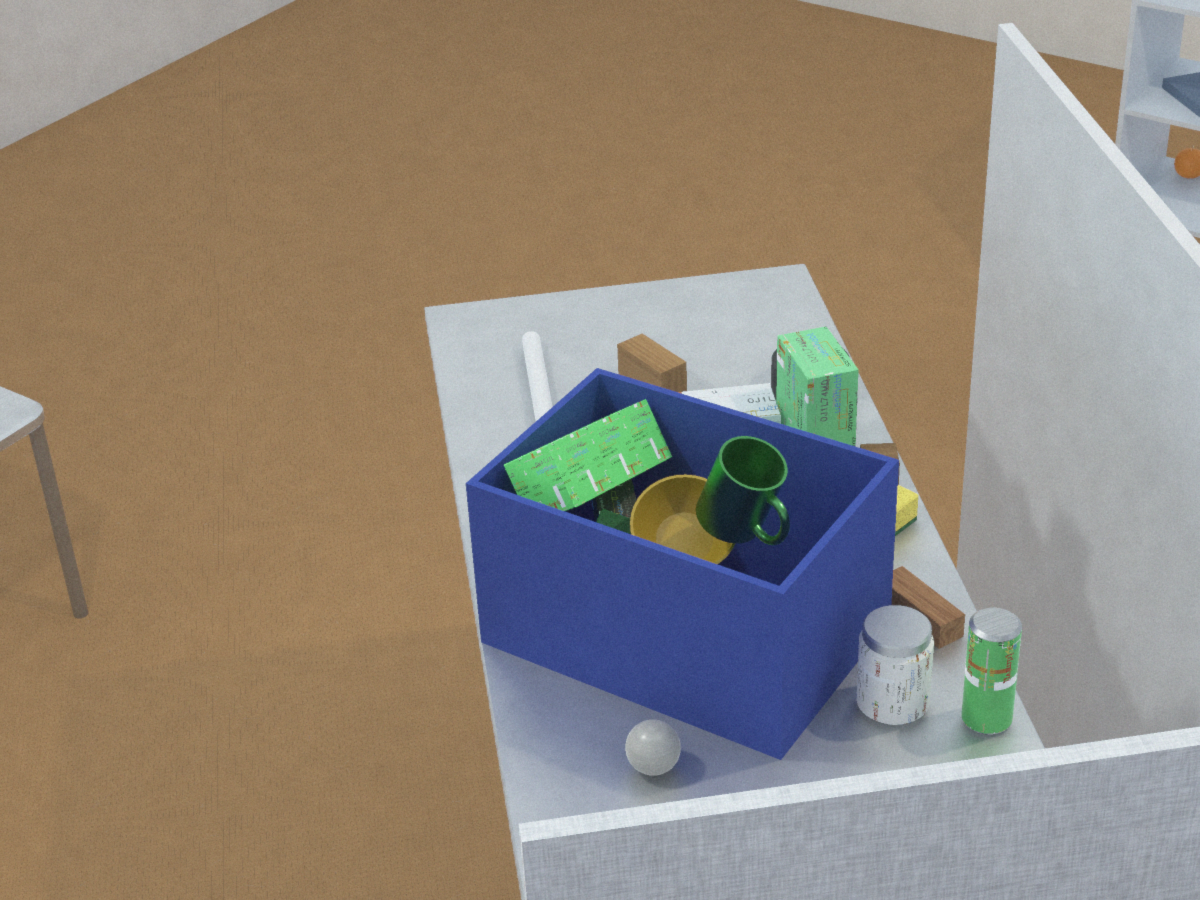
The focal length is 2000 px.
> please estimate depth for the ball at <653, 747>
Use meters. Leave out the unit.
2.02
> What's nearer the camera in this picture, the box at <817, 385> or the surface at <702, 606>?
surface at <702, 606>
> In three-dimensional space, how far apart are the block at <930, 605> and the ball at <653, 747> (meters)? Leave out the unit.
0.39
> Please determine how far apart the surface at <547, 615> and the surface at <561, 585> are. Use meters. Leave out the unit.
0.05
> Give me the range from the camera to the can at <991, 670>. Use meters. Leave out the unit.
2.03
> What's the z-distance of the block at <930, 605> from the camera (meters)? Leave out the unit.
2.21
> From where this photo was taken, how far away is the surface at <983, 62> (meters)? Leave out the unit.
5.63
